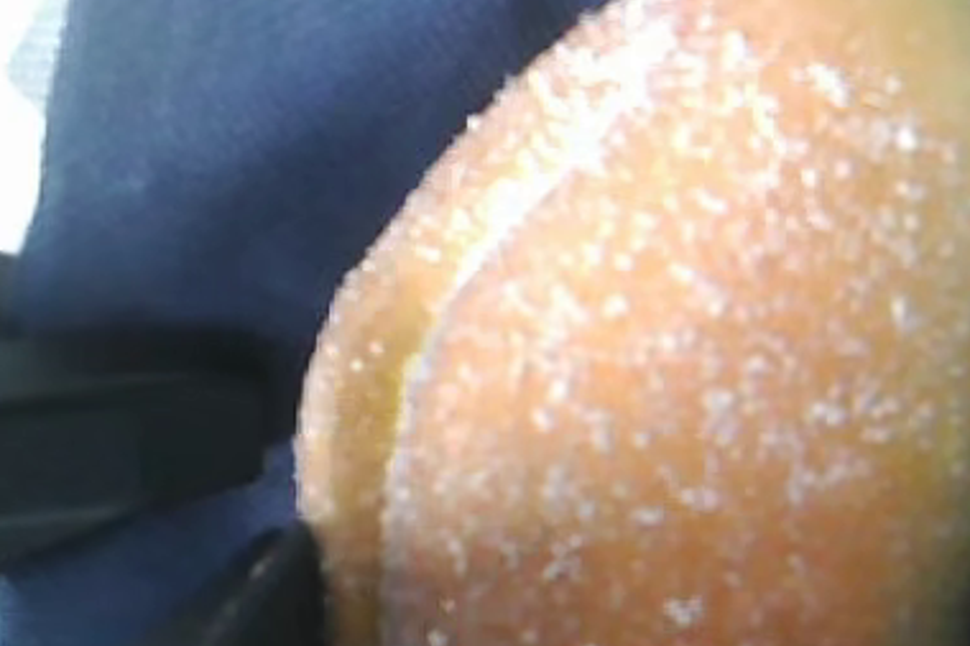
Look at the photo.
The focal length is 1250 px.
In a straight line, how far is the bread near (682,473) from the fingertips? about 34 millimeters
